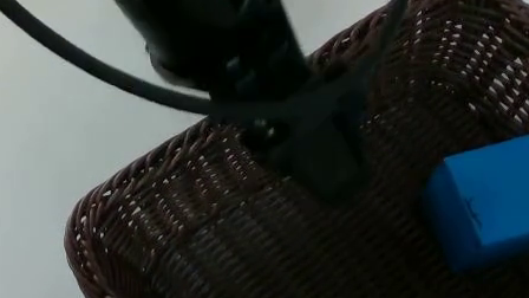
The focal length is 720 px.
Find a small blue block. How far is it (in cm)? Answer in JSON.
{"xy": [483, 190], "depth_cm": 36.9}
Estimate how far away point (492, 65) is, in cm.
42.7
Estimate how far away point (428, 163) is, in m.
0.436
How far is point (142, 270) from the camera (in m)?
0.420
